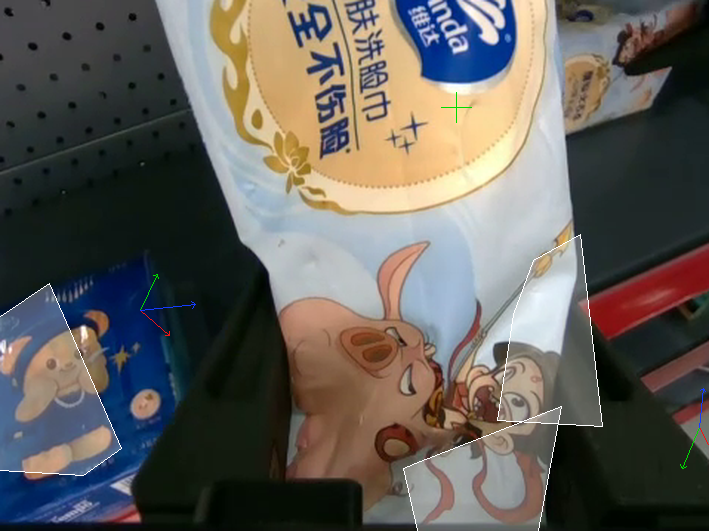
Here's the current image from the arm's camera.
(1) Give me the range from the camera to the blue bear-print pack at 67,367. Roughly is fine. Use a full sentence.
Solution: The distance between the lens and the blue bear-print pack at 67,367 is 0.29m.
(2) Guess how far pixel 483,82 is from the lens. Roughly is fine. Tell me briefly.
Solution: The camera is separated from pixel 483,82 by 0.09m.
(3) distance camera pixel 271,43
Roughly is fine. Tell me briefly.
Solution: Pixel 271,43 sits 0.09m from the camera.
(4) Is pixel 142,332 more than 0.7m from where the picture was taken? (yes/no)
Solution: no
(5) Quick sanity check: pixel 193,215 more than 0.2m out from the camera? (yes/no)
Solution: yes
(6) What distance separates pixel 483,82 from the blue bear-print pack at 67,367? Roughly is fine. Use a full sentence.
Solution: From pixel 483,82 to the blue bear-print pack at 67,367 it is 0.29m.
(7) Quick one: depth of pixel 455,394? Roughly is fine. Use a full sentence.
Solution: The distance between the camera and pixel 455,394 comes out to 0.10m.
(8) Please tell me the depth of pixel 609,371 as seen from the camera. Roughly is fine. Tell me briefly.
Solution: In camera coordinates, pixel 609,371 has a depth of 0.09m.
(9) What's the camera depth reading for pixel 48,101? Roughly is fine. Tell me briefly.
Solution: The photo places pixel 48,101 at a depth of 0.40m.
